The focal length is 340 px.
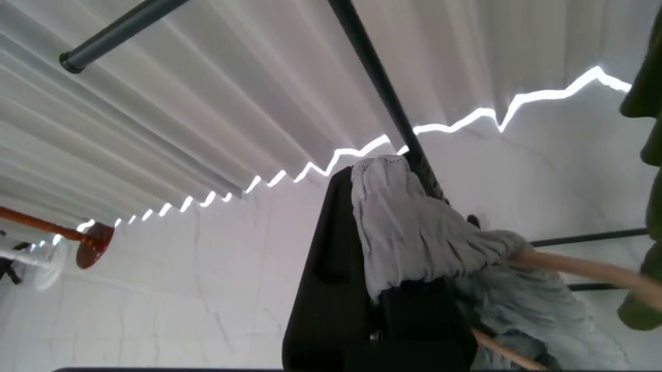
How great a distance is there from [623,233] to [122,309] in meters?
2.35

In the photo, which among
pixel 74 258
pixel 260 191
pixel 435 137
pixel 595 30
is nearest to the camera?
pixel 595 30

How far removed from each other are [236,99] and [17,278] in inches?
115.53

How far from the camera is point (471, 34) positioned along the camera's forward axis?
1.06 metres

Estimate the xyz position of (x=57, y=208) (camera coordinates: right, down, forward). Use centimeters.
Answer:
(-177.4, 13.9, 214.2)

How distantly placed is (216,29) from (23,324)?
271.3 centimetres

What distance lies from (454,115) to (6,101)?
176.4cm

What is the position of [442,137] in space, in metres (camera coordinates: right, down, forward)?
(0.477, -0.209, 1.438)

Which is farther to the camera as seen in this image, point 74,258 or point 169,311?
point 74,258

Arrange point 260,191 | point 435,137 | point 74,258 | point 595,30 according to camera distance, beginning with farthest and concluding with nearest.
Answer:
point 74,258 → point 260,191 → point 435,137 → point 595,30

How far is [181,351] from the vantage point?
1578 millimetres

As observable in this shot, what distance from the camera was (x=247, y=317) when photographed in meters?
1.51

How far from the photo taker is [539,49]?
43.39 inches

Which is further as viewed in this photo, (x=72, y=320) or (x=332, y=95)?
(x=72, y=320)

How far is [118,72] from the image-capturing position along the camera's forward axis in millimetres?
1174

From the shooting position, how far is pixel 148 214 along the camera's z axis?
222.4 centimetres

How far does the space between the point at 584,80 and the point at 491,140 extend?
1.210 feet

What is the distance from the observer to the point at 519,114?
51.63 inches

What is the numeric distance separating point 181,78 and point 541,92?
1336mm

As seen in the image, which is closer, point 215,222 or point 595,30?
point 595,30

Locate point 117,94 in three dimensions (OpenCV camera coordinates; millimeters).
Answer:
(-812, -351, 1261)

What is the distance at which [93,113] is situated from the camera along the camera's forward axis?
4.394 feet

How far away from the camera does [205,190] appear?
1.93 m
